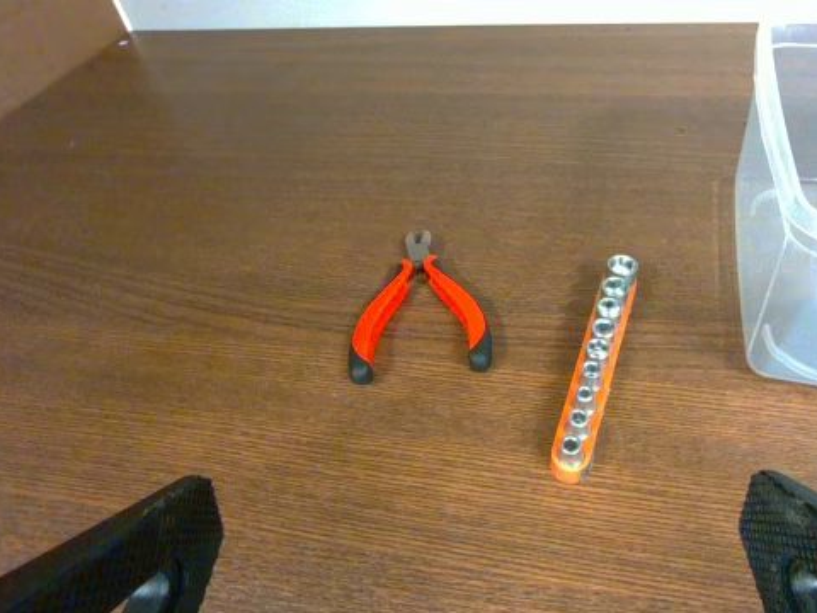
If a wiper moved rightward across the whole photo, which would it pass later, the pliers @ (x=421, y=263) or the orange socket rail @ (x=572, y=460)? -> the orange socket rail
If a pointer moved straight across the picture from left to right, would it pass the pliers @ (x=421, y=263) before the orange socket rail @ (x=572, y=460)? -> yes
